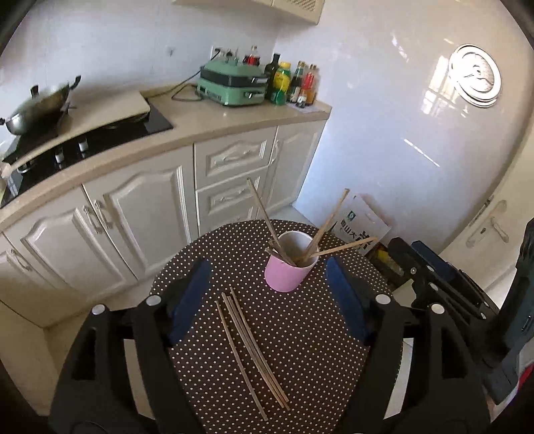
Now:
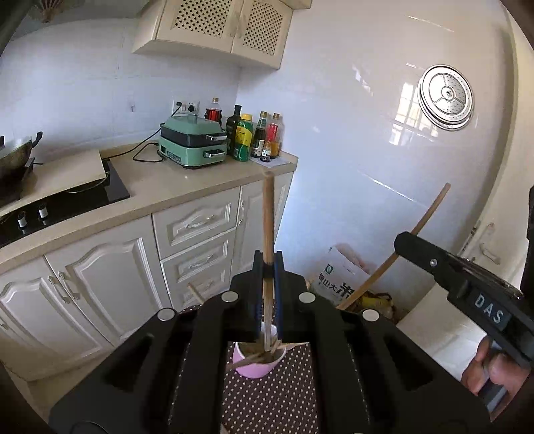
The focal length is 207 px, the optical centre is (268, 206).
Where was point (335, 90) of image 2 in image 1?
[372, 50]
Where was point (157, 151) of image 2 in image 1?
[195, 92]
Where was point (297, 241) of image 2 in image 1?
[324, 187]
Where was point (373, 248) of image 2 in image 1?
[396, 203]
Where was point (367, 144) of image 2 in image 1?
[399, 104]
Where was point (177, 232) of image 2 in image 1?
[214, 163]
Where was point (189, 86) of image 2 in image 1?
[228, 34]
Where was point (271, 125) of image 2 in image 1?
[308, 75]
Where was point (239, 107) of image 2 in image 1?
[278, 55]
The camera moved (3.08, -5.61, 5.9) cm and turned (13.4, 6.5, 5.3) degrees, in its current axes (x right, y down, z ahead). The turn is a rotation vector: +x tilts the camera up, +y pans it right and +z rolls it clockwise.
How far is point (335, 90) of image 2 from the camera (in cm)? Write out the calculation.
Match in image 1: (372, 50)
Lens distortion: too large to triangulate
Depth: about 86.4 cm
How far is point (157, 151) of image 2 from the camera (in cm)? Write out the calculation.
Match in image 1: (195, 92)
Lens distortion: too large to triangulate
Depth: about 91.2 cm
